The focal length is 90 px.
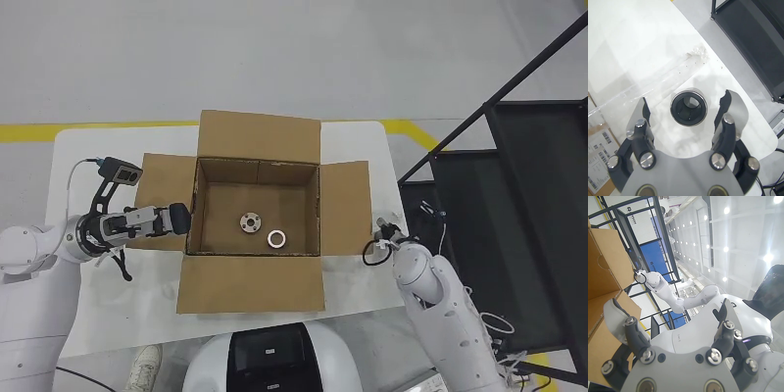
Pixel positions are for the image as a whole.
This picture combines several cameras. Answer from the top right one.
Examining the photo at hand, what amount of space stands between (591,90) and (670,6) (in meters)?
0.281

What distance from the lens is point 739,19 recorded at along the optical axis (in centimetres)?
58.6

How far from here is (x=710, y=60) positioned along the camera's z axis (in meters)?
0.176

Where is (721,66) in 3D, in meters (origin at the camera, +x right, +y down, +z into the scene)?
(0.067, -0.060, 0.174)

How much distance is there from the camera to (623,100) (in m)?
0.223

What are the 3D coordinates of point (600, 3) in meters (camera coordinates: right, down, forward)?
(-0.209, -0.231, 0.192)

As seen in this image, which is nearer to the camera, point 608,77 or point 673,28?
point 673,28

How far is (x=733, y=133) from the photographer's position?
0.228 feet

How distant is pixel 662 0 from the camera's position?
0.555 ft

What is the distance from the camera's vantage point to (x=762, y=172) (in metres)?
0.765

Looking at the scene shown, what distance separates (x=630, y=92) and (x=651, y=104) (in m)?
0.058

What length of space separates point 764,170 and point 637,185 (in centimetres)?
117.5

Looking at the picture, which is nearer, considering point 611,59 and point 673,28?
point 673,28

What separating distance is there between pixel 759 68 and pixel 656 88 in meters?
0.746

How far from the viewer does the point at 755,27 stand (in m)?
0.576

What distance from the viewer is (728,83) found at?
178 millimetres

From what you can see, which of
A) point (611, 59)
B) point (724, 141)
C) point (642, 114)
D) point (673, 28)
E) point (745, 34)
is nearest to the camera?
point (724, 141)
